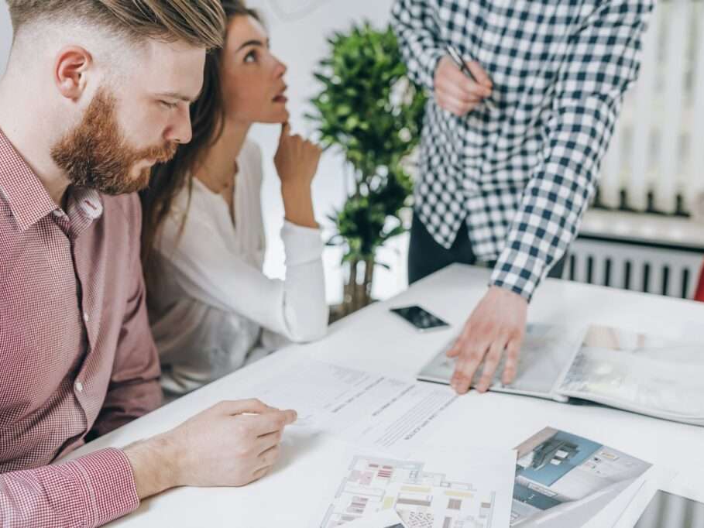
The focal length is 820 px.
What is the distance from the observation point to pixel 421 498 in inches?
36.4

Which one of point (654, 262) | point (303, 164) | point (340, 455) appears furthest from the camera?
point (654, 262)

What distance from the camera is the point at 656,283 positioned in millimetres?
2904

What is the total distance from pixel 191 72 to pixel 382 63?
1.23 meters

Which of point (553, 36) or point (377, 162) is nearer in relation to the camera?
point (553, 36)

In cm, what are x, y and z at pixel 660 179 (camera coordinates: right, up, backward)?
(108, 30, -286)

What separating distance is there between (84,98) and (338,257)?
218 cm

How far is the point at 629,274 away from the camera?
2938 millimetres

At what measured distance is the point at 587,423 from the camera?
1.12 meters

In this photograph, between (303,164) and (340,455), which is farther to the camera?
(303,164)

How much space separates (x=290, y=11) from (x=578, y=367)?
187cm

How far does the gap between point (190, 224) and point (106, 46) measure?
57cm

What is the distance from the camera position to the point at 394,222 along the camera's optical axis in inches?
136

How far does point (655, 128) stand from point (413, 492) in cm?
225

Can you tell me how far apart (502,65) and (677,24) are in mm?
1286

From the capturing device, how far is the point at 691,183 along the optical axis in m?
2.81

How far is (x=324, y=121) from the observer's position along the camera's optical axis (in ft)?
7.76

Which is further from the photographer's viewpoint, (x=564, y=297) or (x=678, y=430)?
(x=564, y=297)

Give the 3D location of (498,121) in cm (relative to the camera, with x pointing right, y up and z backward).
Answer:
(32, 31, -176)

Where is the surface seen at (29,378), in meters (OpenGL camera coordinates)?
(-0.40, -0.14, -1.03)

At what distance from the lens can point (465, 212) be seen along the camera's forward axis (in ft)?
6.10

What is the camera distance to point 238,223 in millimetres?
1743

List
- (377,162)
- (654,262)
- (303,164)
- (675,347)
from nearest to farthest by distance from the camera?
(675,347) < (303,164) < (377,162) < (654,262)
